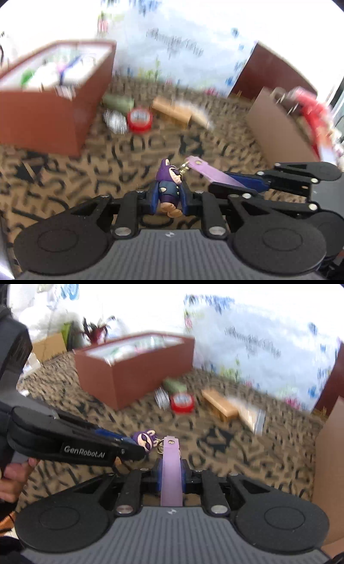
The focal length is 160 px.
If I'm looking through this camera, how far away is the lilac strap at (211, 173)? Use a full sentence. By my estimate, the lilac strap at (211, 173) is 171 millimeters from the camera.
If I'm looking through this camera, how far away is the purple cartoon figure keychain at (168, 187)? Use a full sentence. By my estimate, the purple cartoon figure keychain at (168, 187) is 131 millimeters from the camera.
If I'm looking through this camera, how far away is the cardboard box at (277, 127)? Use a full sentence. By my estimate, the cardboard box at (277, 127) is 311 millimeters from the camera.
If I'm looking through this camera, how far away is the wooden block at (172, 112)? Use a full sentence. By my estimate, the wooden block at (172, 112) is 313 millimeters from the camera.
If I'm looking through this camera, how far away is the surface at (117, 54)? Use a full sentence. By my estimate, the surface at (117, 54) is 403 millimeters from the camera.
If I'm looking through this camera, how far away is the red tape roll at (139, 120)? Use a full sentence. By my estimate, the red tape roll at (139, 120) is 279 millimeters from the camera.
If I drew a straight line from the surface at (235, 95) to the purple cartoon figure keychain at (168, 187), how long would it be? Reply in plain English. Straight-line distance, the surface at (235, 95) to the purple cartoon figure keychain at (168, 187): 517 millimeters.
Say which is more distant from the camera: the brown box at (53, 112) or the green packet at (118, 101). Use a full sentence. Between the brown box at (53, 112) and the green packet at (118, 101), the greater distance from the camera belongs to the green packet.
